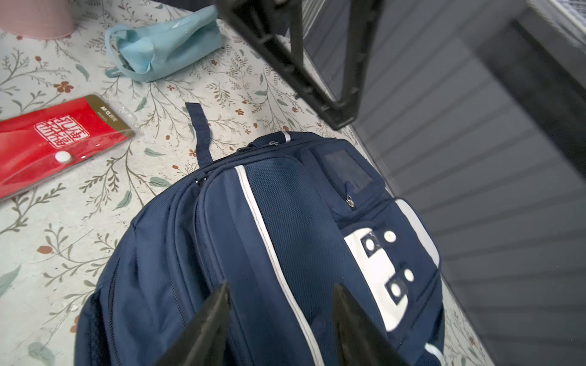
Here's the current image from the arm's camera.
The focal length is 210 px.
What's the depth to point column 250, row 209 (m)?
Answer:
0.198
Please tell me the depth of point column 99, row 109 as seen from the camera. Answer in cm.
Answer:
27.9
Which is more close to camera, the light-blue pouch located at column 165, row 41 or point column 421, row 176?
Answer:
light-blue pouch located at column 165, row 41
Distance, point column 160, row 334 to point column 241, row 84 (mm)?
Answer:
428
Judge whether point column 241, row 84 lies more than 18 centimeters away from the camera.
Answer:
Yes.
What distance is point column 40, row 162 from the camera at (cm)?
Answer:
22.1
